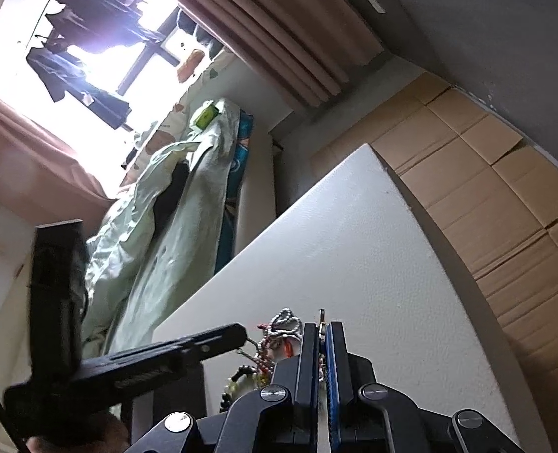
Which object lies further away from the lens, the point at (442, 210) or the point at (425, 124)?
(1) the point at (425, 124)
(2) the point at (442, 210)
(1)
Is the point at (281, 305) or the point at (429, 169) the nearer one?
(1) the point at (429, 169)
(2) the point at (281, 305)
(2)
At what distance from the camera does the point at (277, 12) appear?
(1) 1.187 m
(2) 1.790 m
(1)
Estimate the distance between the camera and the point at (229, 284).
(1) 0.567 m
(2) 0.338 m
(2)
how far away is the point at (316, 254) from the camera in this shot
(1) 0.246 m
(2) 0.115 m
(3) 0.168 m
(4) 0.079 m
(1)
